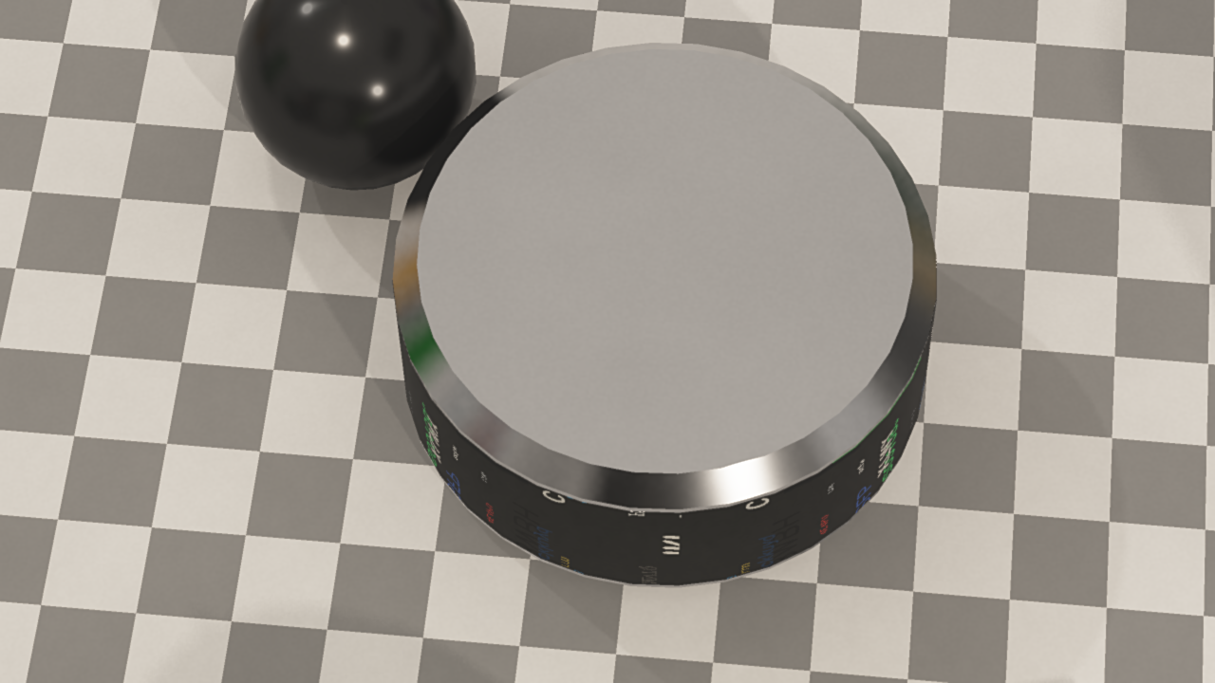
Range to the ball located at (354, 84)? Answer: 568 millimetres
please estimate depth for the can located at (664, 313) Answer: 546 millimetres
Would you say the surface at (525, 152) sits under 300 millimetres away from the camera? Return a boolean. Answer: false
